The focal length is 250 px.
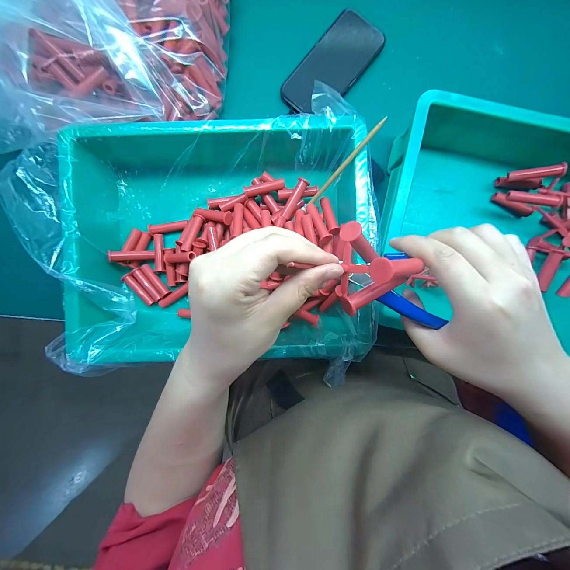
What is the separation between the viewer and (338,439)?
170 millimetres

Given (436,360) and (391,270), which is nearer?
(391,270)

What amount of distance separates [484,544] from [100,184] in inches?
17.01

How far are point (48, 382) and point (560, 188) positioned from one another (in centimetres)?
198.6

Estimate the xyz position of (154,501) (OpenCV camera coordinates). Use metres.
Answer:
(-0.118, 0.196, 0.228)

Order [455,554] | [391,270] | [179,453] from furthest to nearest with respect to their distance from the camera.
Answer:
[179,453] > [391,270] > [455,554]

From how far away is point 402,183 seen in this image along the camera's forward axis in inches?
10.81

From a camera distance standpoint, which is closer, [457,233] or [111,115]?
[457,233]

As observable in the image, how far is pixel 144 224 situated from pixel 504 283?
386 mm

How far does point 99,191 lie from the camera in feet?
1.018

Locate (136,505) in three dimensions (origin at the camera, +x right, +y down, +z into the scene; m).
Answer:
(-0.133, 0.197, 0.224)

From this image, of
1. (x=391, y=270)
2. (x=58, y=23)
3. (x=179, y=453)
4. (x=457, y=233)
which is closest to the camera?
(x=391, y=270)

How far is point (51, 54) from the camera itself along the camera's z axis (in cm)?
27.3

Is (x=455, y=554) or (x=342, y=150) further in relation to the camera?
(x=342, y=150)

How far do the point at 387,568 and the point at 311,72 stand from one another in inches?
18.54

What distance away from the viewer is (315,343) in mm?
279

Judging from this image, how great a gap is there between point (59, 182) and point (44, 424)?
1.718m

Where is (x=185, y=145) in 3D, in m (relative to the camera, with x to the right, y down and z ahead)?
(-0.112, -0.158, 0.286)

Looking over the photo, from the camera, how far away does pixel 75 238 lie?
0.278 m

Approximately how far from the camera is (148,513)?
0.227 meters

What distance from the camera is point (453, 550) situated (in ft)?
0.323

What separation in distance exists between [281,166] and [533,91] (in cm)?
42.1

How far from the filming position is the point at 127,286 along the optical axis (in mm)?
347
